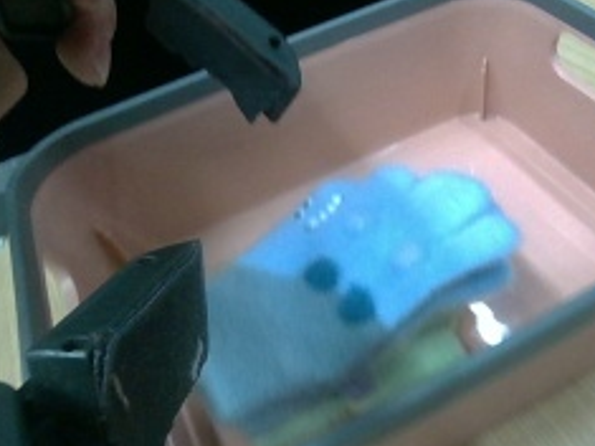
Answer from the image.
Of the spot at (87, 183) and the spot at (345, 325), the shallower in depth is the spot at (345, 325).
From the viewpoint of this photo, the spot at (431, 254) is 19 cm away.
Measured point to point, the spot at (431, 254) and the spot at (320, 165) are 15 cm apart.
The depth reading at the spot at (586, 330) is 17 cm.
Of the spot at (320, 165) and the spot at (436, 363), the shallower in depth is the spot at (436, 363).
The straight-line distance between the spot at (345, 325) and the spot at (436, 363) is 5 cm.
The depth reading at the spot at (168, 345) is 8 cm.
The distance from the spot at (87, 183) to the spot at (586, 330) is 23 cm.
